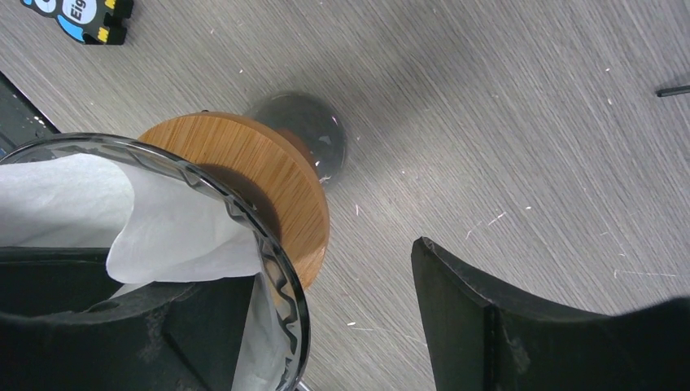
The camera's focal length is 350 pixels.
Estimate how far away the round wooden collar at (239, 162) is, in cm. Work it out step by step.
Real size ≈ 7.8 cm
Edges: (187, 116), (327, 241)
Size in pixels = sqrt((327 - 187)^2 + (241 - 116)^2) = 188 px
Depth = focal length * real size / size in pixels = 350 * 7.8 / 188 = 14.5 cm
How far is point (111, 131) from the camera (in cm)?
30.8
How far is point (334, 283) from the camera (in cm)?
33.5
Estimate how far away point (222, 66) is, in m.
0.272
